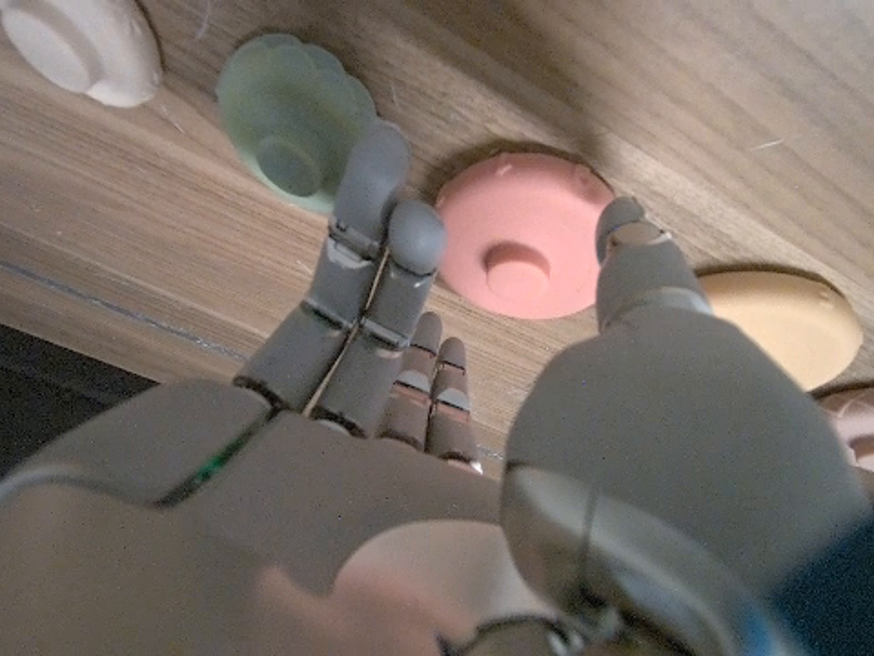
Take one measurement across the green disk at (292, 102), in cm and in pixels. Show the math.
Actual size ≈ 4.8 cm
Endpoints: (258, 176), (319, 47)
Apparent size = √((319 − 258)² + (176 − 47)²) = 143 px
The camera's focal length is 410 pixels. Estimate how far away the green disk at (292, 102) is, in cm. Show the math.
Distance = focal length × actual size ÷ apparent size = 410 × 4.8 ÷ 143 = 13.8 cm
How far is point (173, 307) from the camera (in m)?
0.358
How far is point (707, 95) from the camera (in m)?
0.122
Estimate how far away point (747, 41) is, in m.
0.109
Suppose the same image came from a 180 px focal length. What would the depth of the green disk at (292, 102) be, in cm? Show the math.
Distance = focal length × actual size ÷ apparent size = 180 × 4.8 ÷ 143 = 6.0 cm
